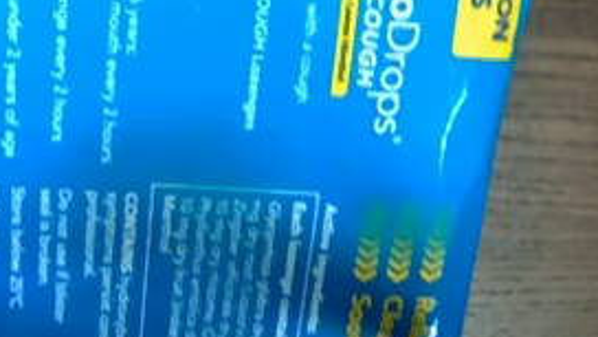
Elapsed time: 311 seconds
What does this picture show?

It shows a close, slightly blurry view of a blue package of cough lozenges on a wood-grain surface.

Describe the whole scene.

A shiny blue package fills most of the view, with its printed text turned sideways. It has white writing, a few yellow labels and rows of small yellow arrows. A strip of brownish-grey wood-grain surface shows along the right side.

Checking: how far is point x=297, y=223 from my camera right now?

That's 0.106 meters.

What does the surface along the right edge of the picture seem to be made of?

Wood, or a wood-look material

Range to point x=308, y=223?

The depth is 0.106 meters.

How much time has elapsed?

311 seconds

